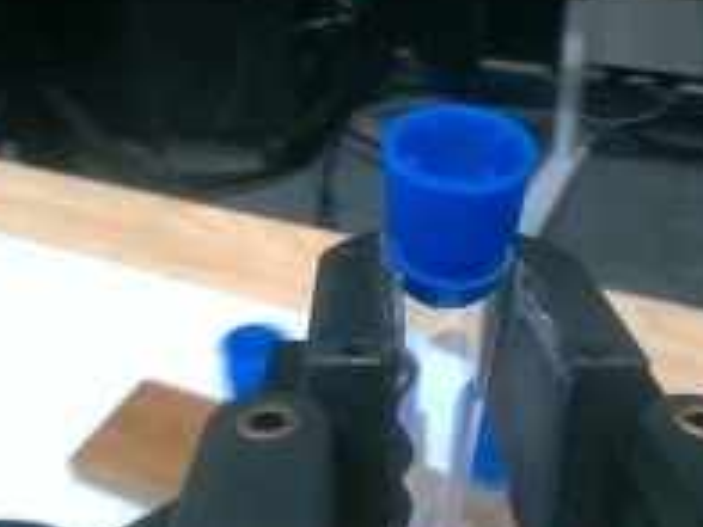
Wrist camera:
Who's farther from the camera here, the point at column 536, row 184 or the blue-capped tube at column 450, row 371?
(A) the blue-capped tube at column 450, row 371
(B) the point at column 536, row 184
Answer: B
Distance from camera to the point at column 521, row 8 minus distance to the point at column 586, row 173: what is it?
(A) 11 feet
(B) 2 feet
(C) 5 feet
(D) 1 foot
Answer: D
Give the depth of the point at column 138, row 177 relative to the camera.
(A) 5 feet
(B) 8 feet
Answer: A
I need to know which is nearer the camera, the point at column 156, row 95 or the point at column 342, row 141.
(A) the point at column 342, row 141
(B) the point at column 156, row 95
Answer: B
